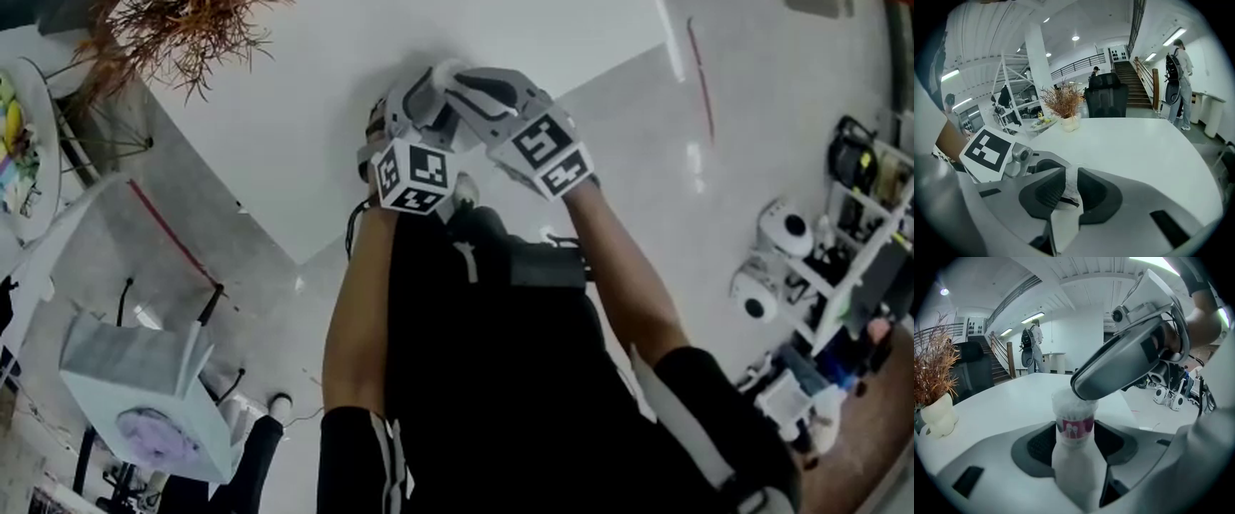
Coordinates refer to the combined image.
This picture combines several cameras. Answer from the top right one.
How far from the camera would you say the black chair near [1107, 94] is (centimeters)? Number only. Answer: 75.3
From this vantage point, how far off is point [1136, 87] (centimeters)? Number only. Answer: 223.2
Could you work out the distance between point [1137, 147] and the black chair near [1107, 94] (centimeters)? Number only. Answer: 71.4
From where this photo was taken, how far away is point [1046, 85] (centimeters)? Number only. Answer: 109.1
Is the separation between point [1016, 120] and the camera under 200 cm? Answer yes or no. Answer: Yes
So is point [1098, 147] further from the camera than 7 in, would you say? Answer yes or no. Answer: Yes
